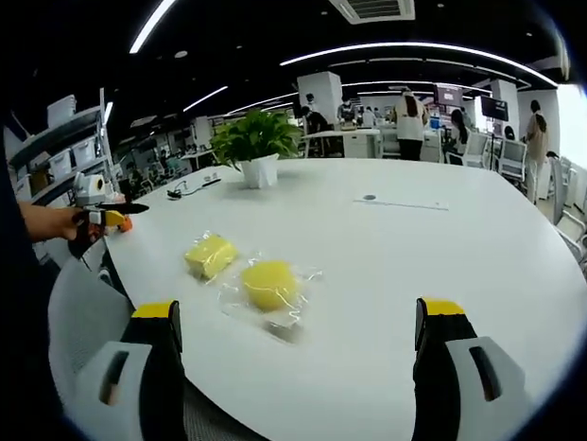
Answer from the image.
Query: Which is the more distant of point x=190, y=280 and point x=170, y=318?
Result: Point x=190, y=280, by depth.
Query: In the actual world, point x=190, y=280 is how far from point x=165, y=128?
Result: The distance is about 6.76 m.
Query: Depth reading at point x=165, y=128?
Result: The depth is 4.94 m.
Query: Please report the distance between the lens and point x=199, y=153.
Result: Somewhere near 4.85 m.
